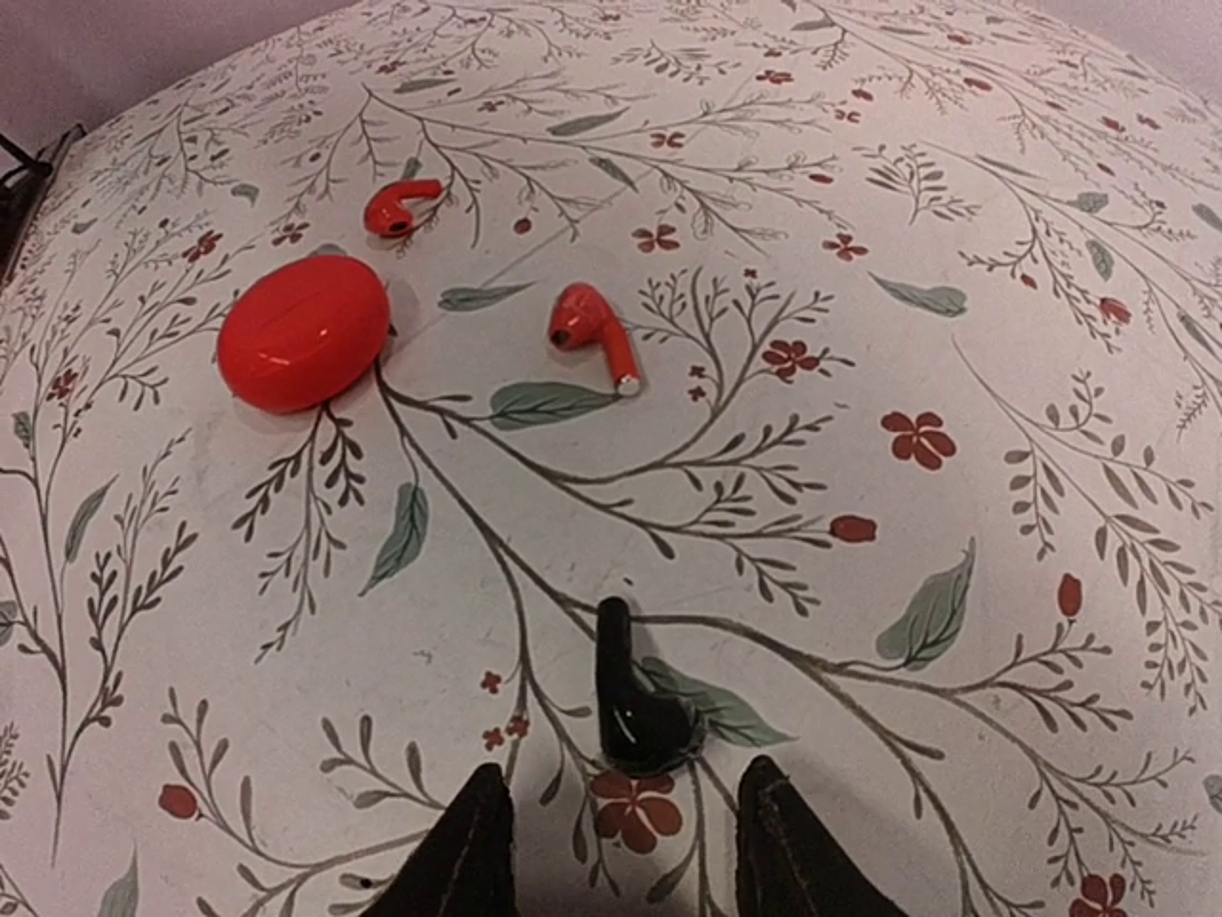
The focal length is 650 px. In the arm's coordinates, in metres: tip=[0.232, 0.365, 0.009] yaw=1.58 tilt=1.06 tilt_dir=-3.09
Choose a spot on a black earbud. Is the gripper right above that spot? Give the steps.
Black earbud: at (652, 734)
Going straight down, the gripper lands at: (625, 791)
Gap right in the image ≈ 0.005 m
Gap up in the image ≈ 0.008 m
Image right, in the arm's axes = (cos(yaw), sin(yaw)) = (cos(1.58), sin(1.58)) = (-0.009, 1.000)
Image up, in the arm's axes = (-sin(yaw), cos(yaw)) = (-1.000, -0.009)
Move = gap right × image right + gap up × image up = 0.005 × (-0.009, 1.000) + 0.008 × (-1.000, -0.009) = (-0.008, 0.005) m
Target = tip + move = (0.232, 0.365) + (-0.008, 0.005) = (0.224, 0.370) m
Distance to move = √((-0.008)² + 0.005²) = 0.009 m
Lined up (within 0.02 m)? 0.009 < 0.02, so yes
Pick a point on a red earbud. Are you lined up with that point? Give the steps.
Red earbud: at (583, 319)
Going straight down, the gripper lands at: (625, 791)
Gap right in the image ≈ -0.006 m
Gap up in the image ≈ 0.099 m
Image right, in the arm's axes = (cos(yaw), sin(yaw)) = (cos(1.58), sin(1.58)) = (-0.009, 1.000)
Image up, in the arm's axes = (-sin(yaw), cos(yaw)) = (-1.000, -0.009)
Move = gap right × image right + gap up × image up = -0.006 × (-0.009, 1.000) + 0.099 × (-1.000, -0.009) = (-0.099, -0.007) m
Target = tip + move = (0.232, 0.365) + (-0.099, -0.007) = (0.133, 0.358) m
Distance to move = √((-0.099)² + (-0.007)²) = 0.099 m
Lined up (within 0.02 m)? 0.099 ≥ 0.02, so no
